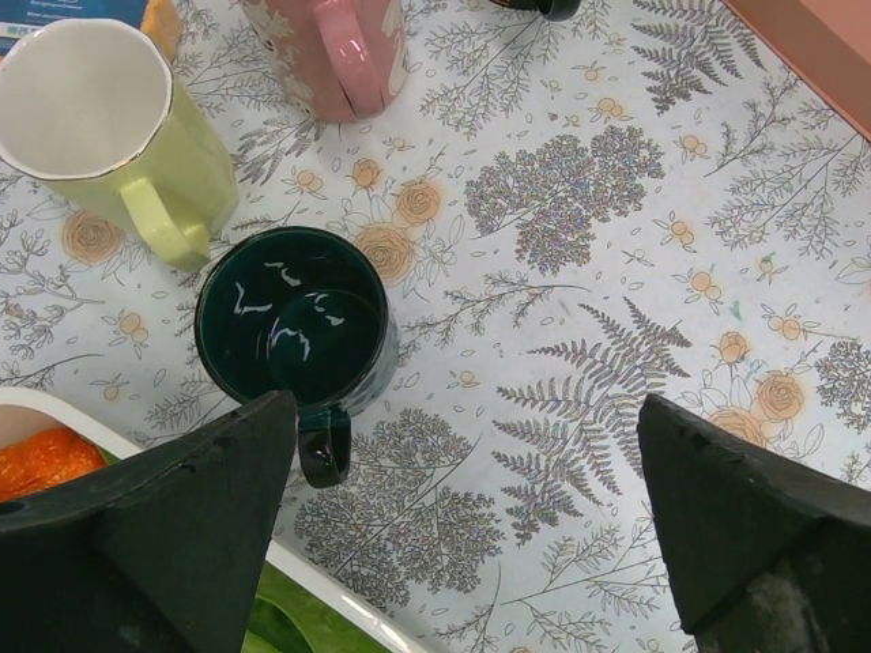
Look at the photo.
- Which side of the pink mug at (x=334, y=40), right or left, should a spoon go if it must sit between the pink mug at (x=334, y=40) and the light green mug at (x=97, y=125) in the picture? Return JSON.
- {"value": "left"}
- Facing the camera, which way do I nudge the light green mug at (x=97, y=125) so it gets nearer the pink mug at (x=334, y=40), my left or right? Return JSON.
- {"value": "left"}
